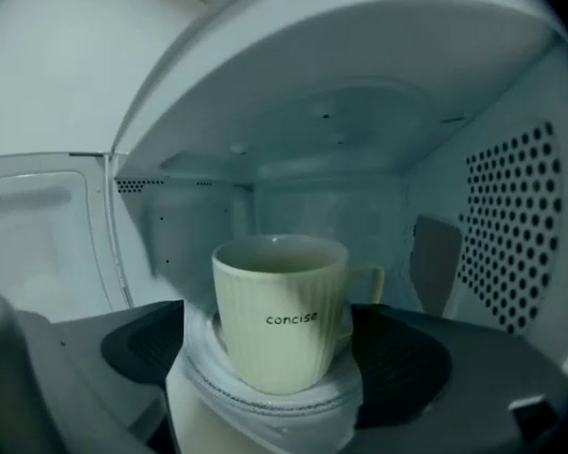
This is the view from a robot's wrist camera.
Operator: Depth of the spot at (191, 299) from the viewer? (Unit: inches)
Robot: 8.2 in
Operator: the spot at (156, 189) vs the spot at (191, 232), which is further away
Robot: the spot at (191, 232)
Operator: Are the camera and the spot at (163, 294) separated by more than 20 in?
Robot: no
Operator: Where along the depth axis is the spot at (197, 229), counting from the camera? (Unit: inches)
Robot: 9.2 in
